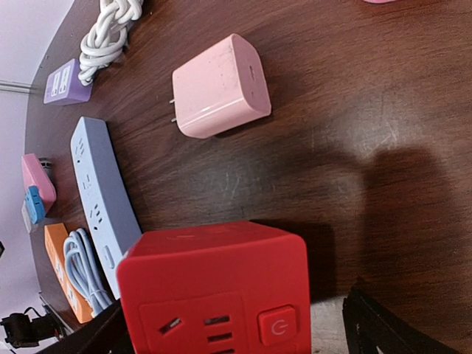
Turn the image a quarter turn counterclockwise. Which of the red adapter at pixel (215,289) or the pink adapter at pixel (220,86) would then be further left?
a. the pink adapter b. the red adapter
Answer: a.
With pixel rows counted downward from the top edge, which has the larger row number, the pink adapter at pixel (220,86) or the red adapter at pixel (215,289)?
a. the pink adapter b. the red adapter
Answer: b.
